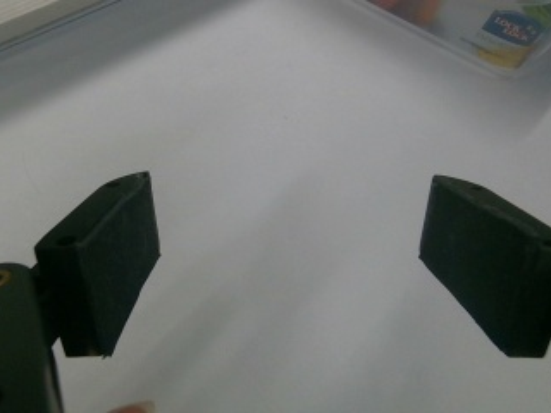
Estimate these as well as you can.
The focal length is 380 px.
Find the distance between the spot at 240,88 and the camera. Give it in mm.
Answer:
About 209 millimeters.
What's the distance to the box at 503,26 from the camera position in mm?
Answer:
About 224 millimeters.
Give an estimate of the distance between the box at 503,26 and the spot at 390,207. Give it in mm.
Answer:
About 139 millimeters.
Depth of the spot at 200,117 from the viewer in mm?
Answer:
About 195 millimeters.
